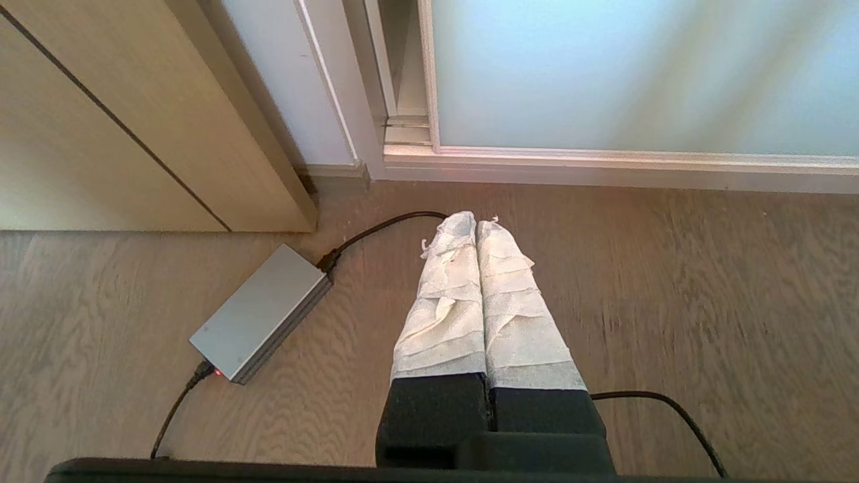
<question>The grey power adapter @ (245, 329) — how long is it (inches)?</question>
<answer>8.1 in</answer>
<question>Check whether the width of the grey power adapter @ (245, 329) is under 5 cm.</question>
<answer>no</answer>
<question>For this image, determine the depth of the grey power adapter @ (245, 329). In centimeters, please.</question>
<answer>67.0 cm</answer>
